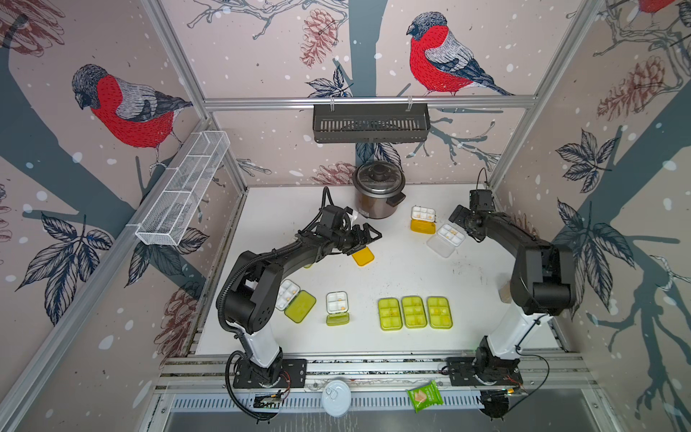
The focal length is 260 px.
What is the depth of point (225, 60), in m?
0.856
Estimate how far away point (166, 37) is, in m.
0.771
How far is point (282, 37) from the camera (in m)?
0.818
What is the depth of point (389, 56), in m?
0.866
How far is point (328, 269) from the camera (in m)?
0.965
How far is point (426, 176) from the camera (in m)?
1.259
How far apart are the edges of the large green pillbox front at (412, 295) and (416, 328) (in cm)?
9.9
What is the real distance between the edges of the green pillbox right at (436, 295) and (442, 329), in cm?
10.4
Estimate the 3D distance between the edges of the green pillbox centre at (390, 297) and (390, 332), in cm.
10.4
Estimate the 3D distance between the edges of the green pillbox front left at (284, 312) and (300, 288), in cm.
9.0
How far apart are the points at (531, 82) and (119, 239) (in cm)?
130.3
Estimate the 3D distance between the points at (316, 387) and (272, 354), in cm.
19.5
